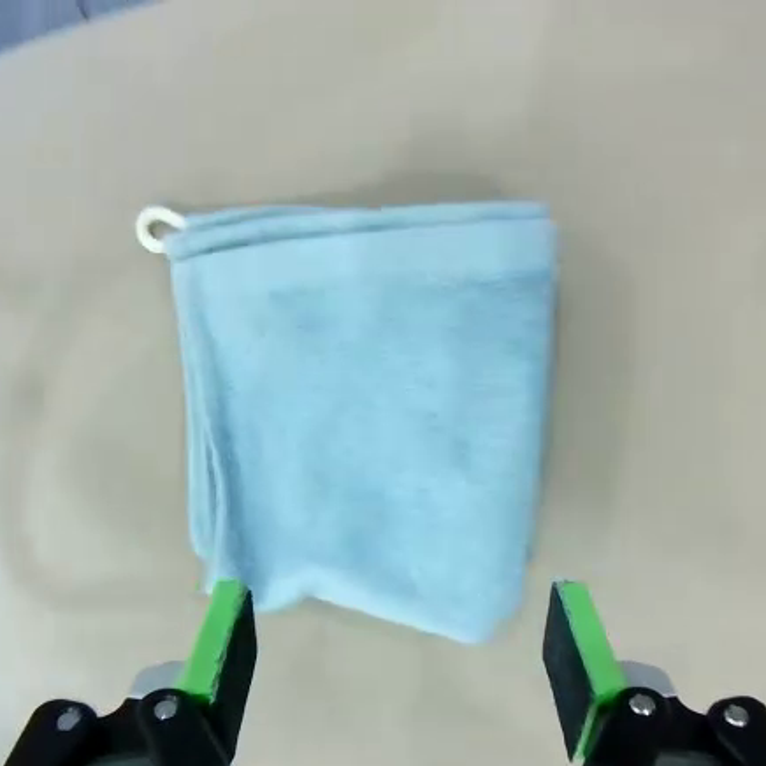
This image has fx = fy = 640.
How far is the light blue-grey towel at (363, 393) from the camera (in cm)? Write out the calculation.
Physical size ≈ 17.3 cm
Edges: (359, 209), (368, 611)
Apparent size = √((368 - 359)² + (611 - 209)²) = 402 px
Distance from the camera = focal length × physical size / apparent size = 640 × 17.3 / 402 = 27.5 cm
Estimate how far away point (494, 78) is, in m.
0.235
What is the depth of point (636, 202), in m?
0.239
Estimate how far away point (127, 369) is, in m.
0.305
